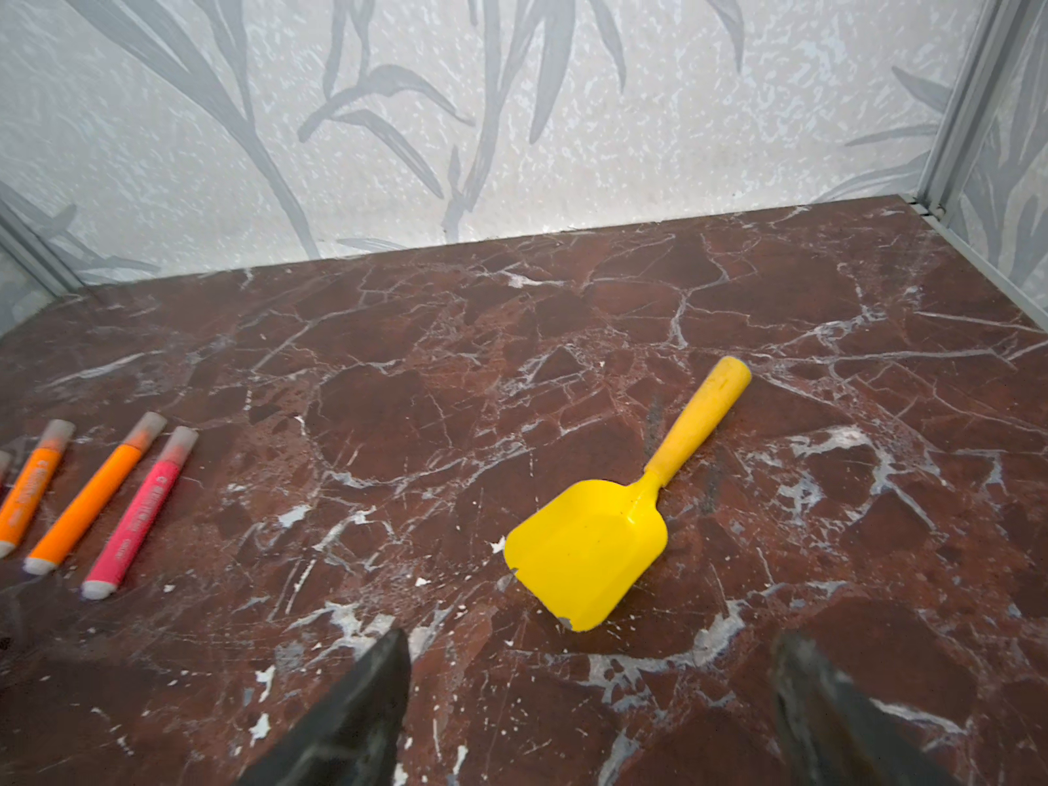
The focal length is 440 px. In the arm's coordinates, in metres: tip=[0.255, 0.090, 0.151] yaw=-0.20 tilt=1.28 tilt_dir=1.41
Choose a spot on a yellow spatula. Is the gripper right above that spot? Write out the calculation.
Yellow spatula: pixel (585, 543)
Where the gripper would land: (631, 774)
Offset right in the image ≈ -0.018 m
Offset up in the image ≈ 0.097 m
Image right, in the arm's axes = (cos(yaw), sin(yaw)) = (cos(-0.20), sin(-0.20)) = (0.980, -0.199)
Image up, in the arm's axes = (-sin(yaw), cos(yaw)) = (0.199, 0.980)
Move = offset right × image right + offset up × image up = -0.018 × (0.980, -0.199) + 0.097 × (0.199, 0.980) = (0.002, 0.099) m
Goal = tip + move = (0.255, 0.090) + (0.002, 0.099) = (0.257, 0.189) m
Length of the move = √(0.002² + 0.099²) = 0.099 m
Lined up (within 0.02 m)? 0.099 ≥ 0.02, so no
